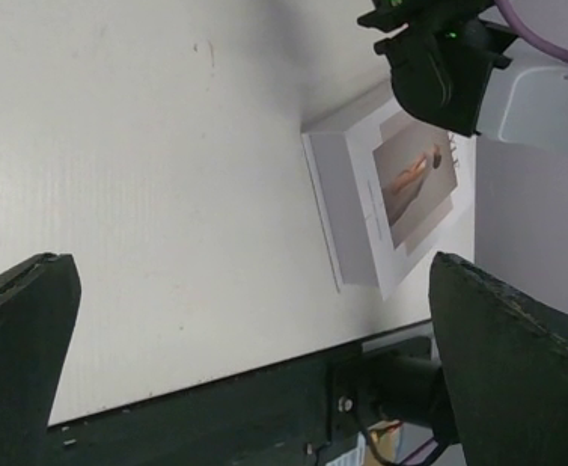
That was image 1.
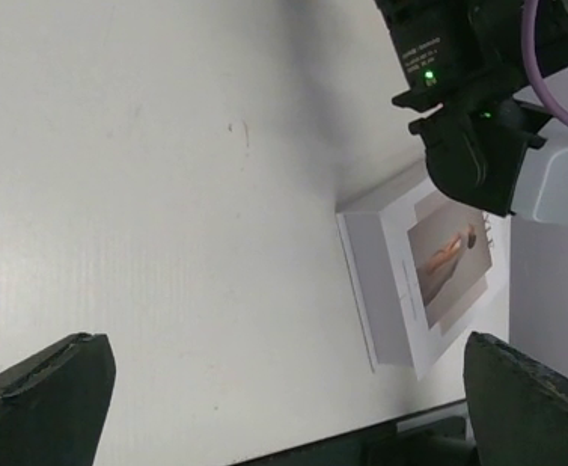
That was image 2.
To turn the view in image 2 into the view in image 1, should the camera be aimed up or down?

Down.

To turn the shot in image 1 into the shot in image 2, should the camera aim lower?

No.

